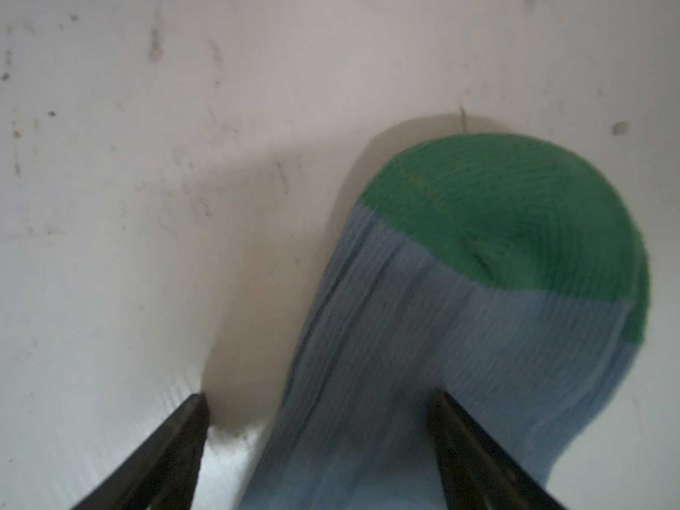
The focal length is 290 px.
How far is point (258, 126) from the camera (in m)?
0.089
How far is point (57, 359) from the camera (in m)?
0.094
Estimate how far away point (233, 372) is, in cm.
9.8
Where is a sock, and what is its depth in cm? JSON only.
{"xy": [482, 294], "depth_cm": 8.9}
